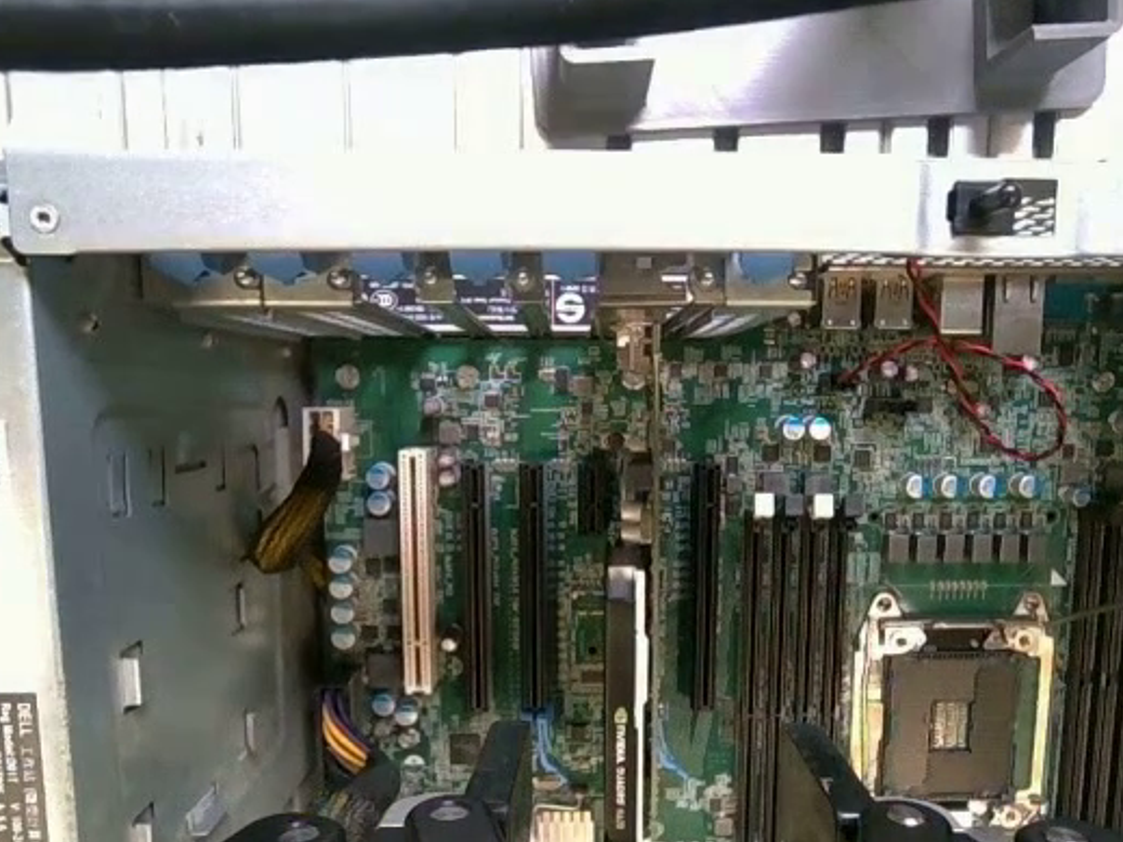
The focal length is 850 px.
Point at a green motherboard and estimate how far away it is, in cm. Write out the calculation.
Location: (814, 494)
Edges: (330, 680), (1059, 619)
Size in the image = √((1059 − 330)² + (680 − 619)²) = 732 px
Physical size ≈ 26.6 cm
Distance from the camera = focal length × physical size / size in the image = 850 × 26.6 / 732 = 30.9 cm
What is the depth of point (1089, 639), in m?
0.32
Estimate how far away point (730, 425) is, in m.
0.30
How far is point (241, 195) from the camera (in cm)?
14.3
